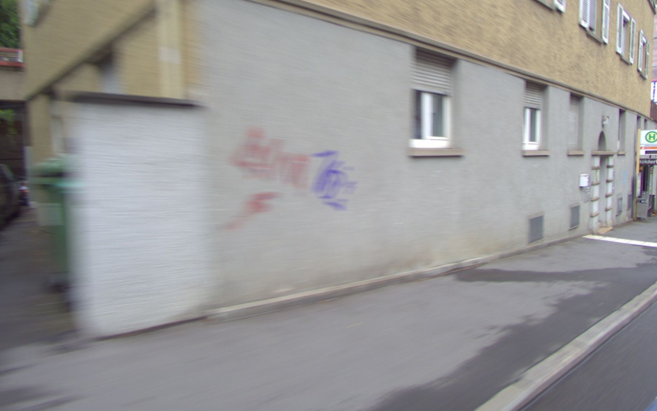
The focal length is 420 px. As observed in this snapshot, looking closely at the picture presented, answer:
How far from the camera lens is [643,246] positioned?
32.2ft

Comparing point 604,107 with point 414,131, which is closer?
point 414,131

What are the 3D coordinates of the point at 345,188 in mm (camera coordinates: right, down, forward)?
(202, -202, 5033)

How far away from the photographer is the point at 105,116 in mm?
3332

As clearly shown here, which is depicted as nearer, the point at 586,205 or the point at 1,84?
the point at 586,205

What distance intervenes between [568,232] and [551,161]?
2133 mm

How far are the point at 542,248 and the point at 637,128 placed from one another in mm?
10889

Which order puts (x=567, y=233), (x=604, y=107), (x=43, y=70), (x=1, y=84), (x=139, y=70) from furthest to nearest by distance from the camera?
(x=1, y=84)
(x=604, y=107)
(x=567, y=233)
(x=43, y=70)
(x=139, y=70)

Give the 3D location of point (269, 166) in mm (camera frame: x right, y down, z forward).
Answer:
(-606, -385, 4298)

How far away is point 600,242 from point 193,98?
10151 mm

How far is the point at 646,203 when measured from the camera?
53.4 feet

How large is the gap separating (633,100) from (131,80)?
56.1 feet

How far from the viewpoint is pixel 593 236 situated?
10.9 metres

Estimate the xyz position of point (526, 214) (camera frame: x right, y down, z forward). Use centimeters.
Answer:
(405, 17, 863)

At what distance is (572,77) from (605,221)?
5477 millimetres

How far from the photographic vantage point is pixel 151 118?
11.6 ft

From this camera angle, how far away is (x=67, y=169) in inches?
138

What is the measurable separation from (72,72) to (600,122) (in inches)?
516

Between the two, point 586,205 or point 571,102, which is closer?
point 571,102

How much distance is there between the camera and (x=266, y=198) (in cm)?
432

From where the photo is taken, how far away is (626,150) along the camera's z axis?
14.4 m

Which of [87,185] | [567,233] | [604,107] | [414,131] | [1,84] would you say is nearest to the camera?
[87,185]

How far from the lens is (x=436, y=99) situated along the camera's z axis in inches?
270
